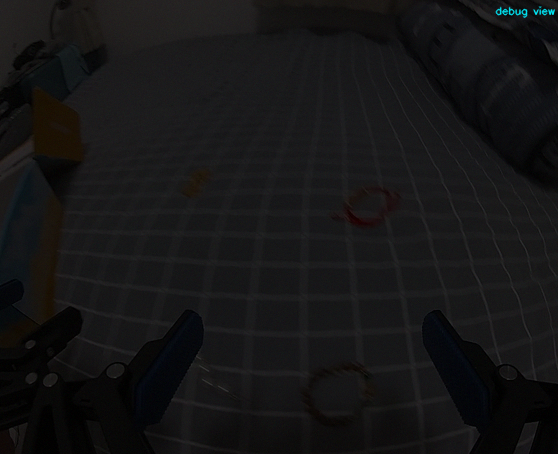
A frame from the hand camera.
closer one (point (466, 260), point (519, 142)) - point (466, 260)
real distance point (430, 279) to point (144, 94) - 35 inches
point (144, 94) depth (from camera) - 28 inches
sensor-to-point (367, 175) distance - 15 inches
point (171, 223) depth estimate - 13 inches
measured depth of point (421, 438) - 6 inches
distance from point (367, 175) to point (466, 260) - 7 inches
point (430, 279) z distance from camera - 10 inches
